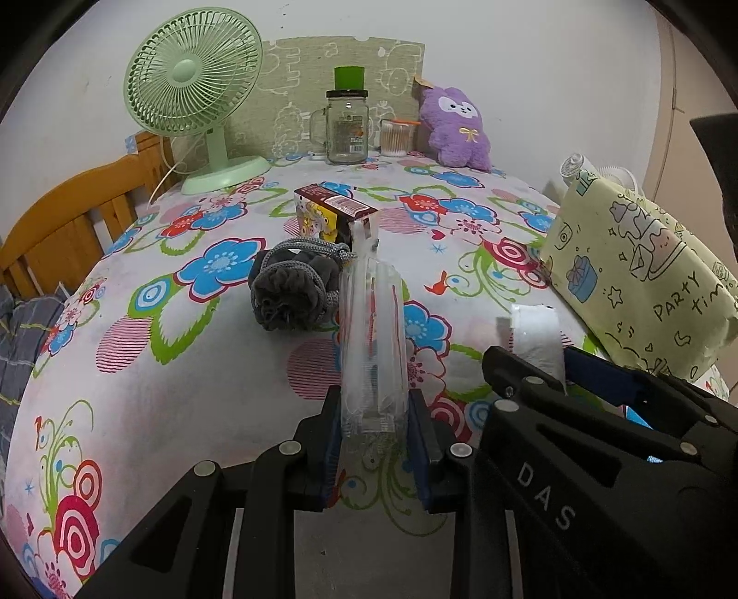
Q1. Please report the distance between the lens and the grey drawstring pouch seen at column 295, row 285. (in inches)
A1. It's roughly 5.3 inches from the lens.

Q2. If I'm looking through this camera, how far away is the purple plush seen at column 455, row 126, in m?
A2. I'd say 0.429 meters.

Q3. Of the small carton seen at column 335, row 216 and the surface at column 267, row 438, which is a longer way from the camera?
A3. The small carton seen at column 335, row 216 sits farther back.

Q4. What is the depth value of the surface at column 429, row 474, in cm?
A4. Estimated at 6.6 centimeters.

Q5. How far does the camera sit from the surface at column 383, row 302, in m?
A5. Somewhere near 0.127 meters.

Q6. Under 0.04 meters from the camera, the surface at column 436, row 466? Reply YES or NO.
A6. NO

